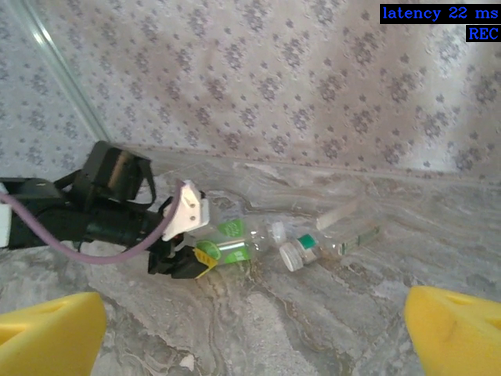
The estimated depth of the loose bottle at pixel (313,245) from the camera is 44 centimetres.
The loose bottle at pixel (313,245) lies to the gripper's right.
